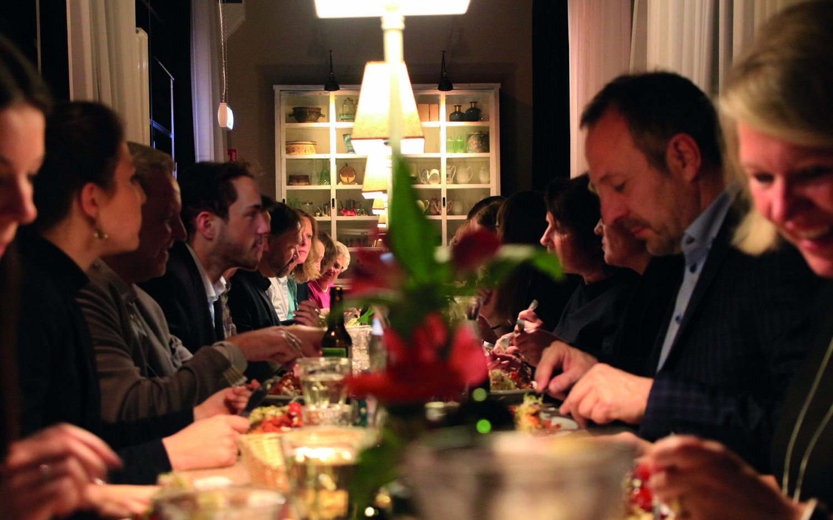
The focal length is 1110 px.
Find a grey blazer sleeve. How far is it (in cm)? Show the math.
Location: (138, 364)
Opposite edges: (78, 299), (196, 404)
Size in the image = sqrt((196 - 78)**2 + (404 - 299)**2) = 158 px
True size ~ 35.5 cm
Distance = focal length * true size / size in the image = 1110 * 35.5 / 158 = 249.4 cm
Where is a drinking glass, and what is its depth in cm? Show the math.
Location: (323, 380)
Opposite edges: (303, 358), (343, 403)
Size in the image = sqrt((343 - 303)**2 + (403 - 358)**2) = 60 px
True size ~ 11.4 cm
Distance = focal length * true size / size in the image = 1110 * 11.4 / 60 = 210.9 cm
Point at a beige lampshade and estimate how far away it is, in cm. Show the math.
Location: (381, 113)
Opposite edges: (380, 61), (388, 153)
Size in the image = sqrt((388 - 380)**2 + (153 - 61)**2) = 92 px
True size ~ 32.0 cm
Distance = focal length * true size / size in the image = 1110 * 32.0 / 92 = 386.1 cm
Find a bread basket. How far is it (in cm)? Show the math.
Location: (264, 460)
Opposite edges: (250, 433), (284, 491)
Size in the image = sqrt((284 - 250)**2 + (491 - 433)**2) = 67 px
True size ~ 11.4 cm
Distance = focal length * true size / size in the image = 1110 * 11.4 / 67 = 188.9 cm
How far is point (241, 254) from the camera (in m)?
3.741
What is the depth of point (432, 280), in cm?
135.5
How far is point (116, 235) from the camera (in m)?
2.412
